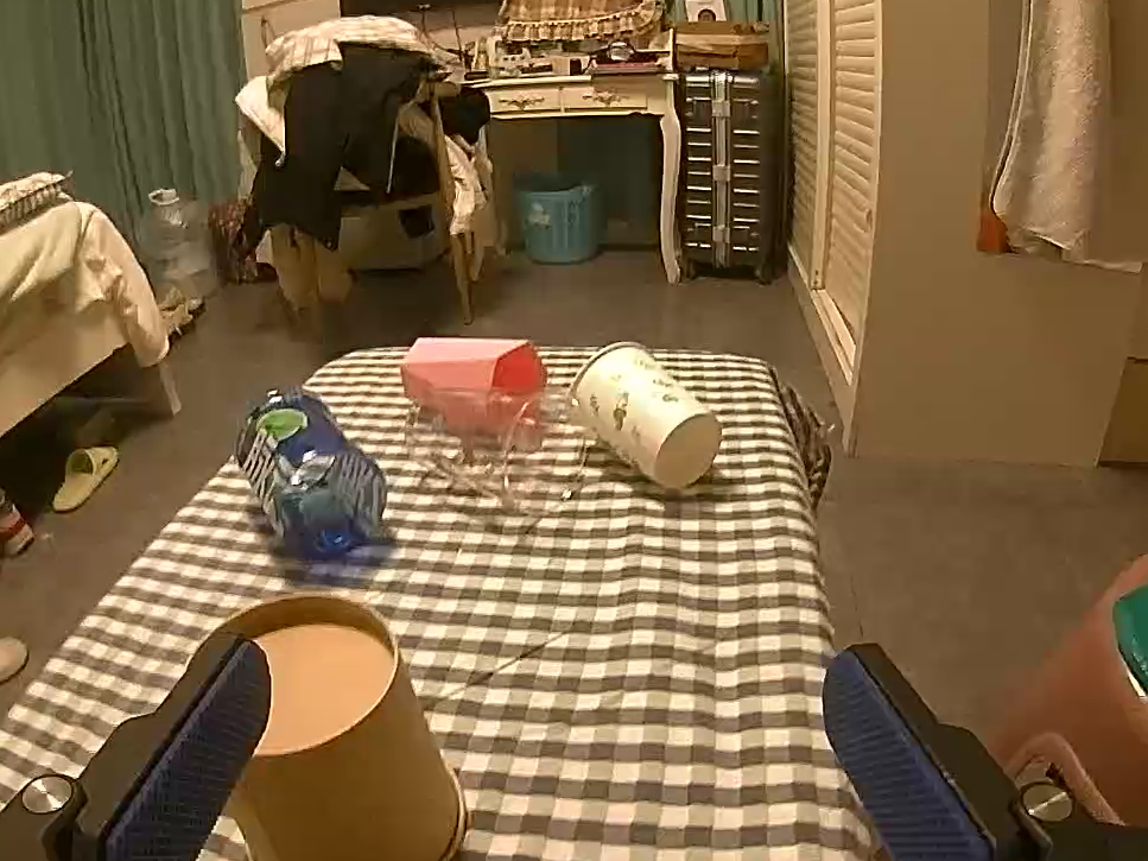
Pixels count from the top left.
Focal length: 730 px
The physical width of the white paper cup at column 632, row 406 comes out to 6 cm.
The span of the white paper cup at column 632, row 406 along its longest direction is 10 cm.
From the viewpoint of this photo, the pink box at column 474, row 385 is 50 cm away.
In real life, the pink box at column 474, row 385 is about 10 cm long.
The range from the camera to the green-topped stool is 31 cm.
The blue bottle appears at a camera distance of 38 cm.
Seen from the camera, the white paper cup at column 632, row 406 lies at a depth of 44 cm.
